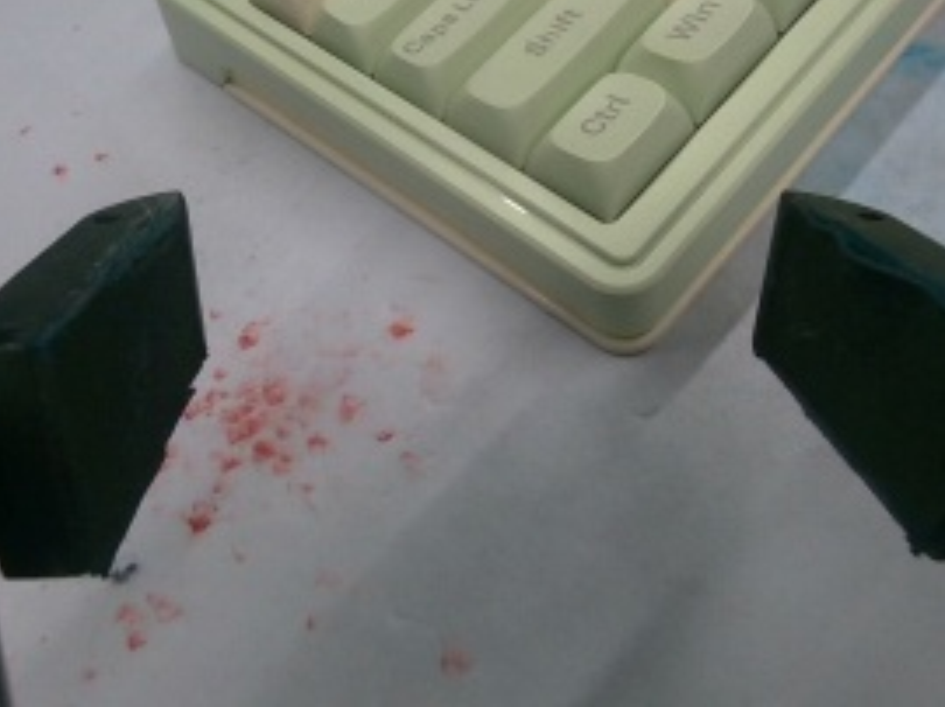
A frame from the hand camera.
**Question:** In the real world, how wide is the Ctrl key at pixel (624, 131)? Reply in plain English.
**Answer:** Around 2.2 cm across.

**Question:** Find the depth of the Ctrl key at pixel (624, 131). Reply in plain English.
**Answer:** Roughly 11.7 cm.

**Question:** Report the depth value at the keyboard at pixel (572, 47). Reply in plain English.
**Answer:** About 12.7 cm from the camera.

